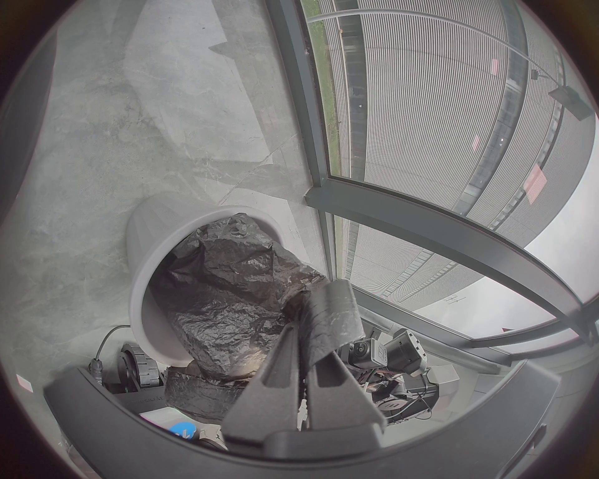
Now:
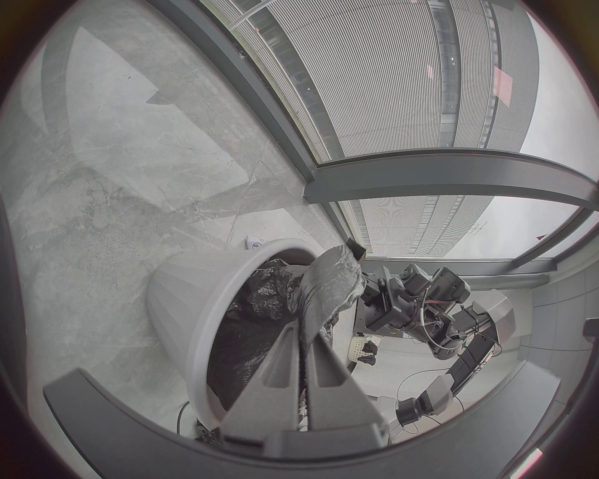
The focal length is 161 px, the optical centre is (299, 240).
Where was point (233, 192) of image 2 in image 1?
[243, 164]
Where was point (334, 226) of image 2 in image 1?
[321, 235]
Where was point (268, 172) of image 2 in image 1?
[282, 161]
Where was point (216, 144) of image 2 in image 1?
[247, 117]
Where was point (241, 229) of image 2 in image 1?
[236, 197]
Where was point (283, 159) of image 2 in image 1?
[301, 156]
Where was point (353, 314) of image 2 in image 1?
hidden
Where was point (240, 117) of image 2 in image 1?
[279, 104]
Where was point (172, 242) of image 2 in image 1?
[174, 181]
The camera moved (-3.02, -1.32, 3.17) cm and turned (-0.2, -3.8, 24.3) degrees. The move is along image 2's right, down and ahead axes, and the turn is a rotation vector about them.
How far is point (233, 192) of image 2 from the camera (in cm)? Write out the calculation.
Same point in image 1: (243, 164)
Lens distortion: too large to triangulate
Estimated depth ≈ 34.4 cm
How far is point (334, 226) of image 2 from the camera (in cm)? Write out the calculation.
Same point in image 1: (321, 235)
Lens distortion: small
With the camera's turn undone = (321, 235) rotated by (0.2, 3.8, -24.3) degrees = (327, 223)
Parallax in x = 327 - 334 = -7 px, too small to triangulate
Estimated depth ≈ 94.7 cm
